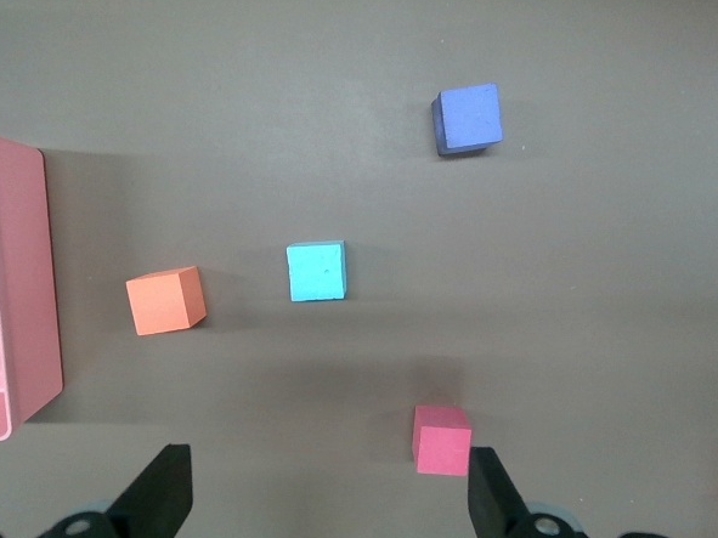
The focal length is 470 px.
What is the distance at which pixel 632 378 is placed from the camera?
585 mm

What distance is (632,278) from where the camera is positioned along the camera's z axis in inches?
22.36

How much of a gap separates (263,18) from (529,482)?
655 mm

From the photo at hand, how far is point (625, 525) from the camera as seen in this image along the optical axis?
61.3 cm

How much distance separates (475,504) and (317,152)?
0.47 meters

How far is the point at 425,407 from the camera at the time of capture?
1.929 ft

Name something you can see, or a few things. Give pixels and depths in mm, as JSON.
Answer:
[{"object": "pink tray", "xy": [28, 275], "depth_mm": 520}]

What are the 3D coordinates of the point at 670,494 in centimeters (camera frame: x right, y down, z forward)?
(41.1, 29.8, 60.6)

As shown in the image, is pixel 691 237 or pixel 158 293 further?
pixel 691 237

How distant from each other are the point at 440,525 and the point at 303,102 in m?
0.56

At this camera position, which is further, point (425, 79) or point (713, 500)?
point (713, 500)

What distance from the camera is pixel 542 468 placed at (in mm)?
602

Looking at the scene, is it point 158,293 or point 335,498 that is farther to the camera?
point 335,498

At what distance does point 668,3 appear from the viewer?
526 mm

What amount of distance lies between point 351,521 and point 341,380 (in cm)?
19.8

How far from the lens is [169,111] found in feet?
1.79

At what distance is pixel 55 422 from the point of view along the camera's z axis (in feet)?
1.96

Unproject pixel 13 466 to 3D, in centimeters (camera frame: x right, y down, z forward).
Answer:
(-45.0, 25.9, 60.7)
